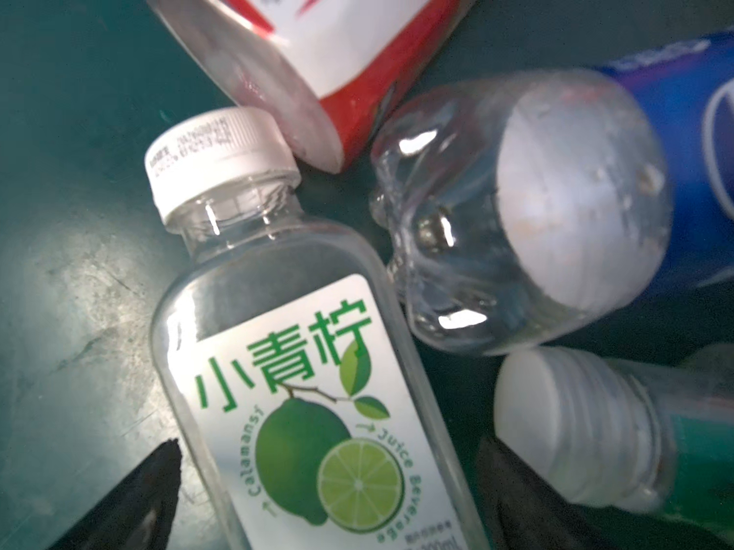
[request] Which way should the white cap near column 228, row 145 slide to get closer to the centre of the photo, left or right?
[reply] right
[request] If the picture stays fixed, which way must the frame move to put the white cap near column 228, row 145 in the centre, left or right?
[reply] left
